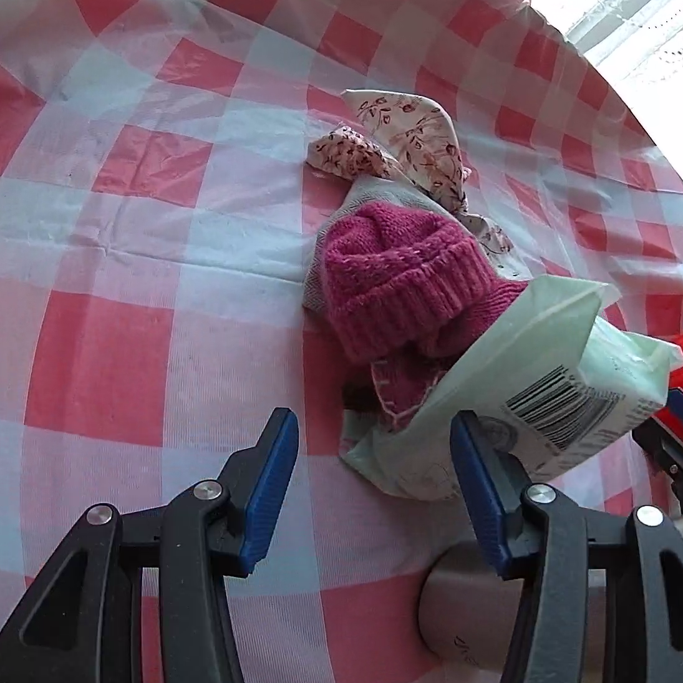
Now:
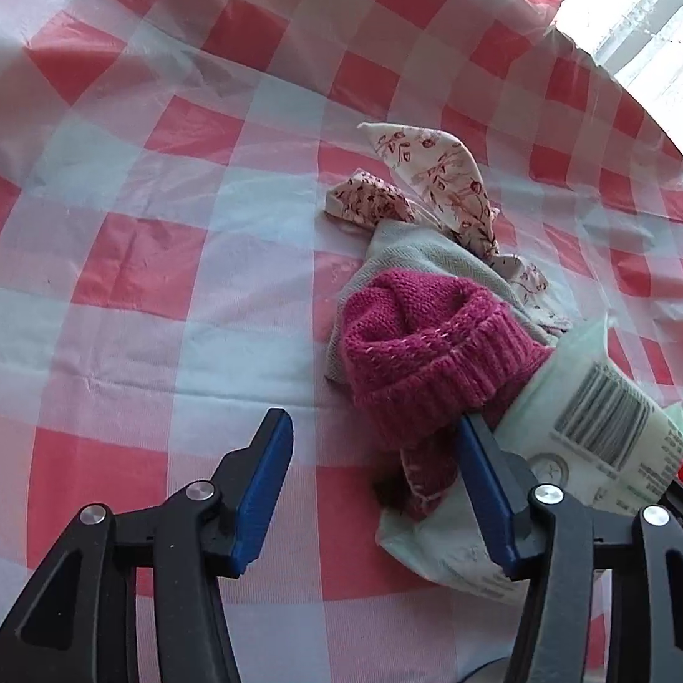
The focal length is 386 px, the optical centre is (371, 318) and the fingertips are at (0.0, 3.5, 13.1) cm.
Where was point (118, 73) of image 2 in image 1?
[137, 13]
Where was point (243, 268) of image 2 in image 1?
[243, 175]
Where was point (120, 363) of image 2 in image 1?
[135, 237]
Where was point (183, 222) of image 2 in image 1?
[191, 136]
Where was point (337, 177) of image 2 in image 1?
[322, 114]
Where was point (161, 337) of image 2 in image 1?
[173, 219]
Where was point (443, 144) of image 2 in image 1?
[422, 109]
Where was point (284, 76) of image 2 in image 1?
[279, 29]
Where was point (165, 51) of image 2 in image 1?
out of view
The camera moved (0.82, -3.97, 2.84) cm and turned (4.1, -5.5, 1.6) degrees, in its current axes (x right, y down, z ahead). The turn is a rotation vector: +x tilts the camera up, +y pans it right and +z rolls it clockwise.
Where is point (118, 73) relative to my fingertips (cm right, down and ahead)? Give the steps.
Match in image 1: (137, 13)
Lens distortion: too large to triangulate
Depth: about 15.8 cm
Right of the camera: about -15.2 cm
Down from the camera: about -14.6 cm
From the fingertips = (right, down, depth) - fingertips = (-15.2, -14.6, 15.8) - (0.0, 3.5, 13.1) = (-15.2, -18.1, 2.7) cm
Between the fingers? no
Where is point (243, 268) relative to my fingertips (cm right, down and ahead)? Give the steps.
Match in image 1: (243, 175)
Lens distortion: too large to triangulate
Depth: about 17.5 cm
Right of the camera: about -6.1 cm
Down from the camera: about -2.4 cm
From the fingertips = (right, down, depth) - fingertips = (-6.1, -2.4, 17.5) - (0.0, 3.5, 13.1) = (-6.1, -5.9, 4.4) cm
Between the fingers? no
